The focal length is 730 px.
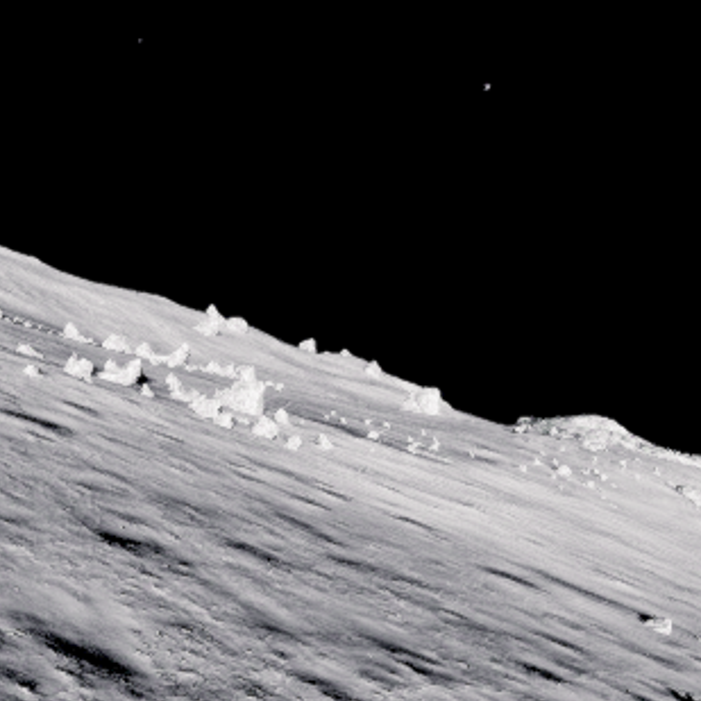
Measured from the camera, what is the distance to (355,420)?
32195 millimetres

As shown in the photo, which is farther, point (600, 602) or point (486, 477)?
point (486, 477)

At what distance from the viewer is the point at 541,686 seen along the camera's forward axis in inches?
361

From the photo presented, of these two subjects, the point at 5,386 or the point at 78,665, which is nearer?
the point at 78,665

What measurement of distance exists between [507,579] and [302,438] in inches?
394

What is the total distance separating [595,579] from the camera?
1770 cm

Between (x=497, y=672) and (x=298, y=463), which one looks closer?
(x=497, y=672)

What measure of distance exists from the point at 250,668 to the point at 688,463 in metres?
53.2

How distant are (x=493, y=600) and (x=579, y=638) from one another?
140 centimetres

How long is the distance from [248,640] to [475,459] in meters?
25.6

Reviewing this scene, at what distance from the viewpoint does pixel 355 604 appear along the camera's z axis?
9.58 m

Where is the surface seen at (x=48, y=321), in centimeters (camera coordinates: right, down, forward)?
(-2987, -273, 6825)

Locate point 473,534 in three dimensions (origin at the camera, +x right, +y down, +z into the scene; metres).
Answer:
(2.79, 4.42, 17.75)

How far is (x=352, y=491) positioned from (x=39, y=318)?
57753 mm

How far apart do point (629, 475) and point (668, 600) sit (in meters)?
23.0

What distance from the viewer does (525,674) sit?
935 centimetres

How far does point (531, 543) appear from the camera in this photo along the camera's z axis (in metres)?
19.4

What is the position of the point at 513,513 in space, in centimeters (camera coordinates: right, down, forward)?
(481, 504, 2289)

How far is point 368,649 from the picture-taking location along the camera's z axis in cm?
814

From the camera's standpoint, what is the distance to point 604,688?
10.0 m

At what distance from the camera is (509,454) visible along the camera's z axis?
36.0 meters

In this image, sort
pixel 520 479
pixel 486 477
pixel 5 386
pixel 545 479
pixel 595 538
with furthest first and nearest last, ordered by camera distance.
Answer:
pixel 545 479 → pixel 520 479 → pixel 486 477 → pixel 595 538 → pixel 5 386

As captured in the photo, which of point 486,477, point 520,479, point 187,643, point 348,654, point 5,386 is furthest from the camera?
point 520,479
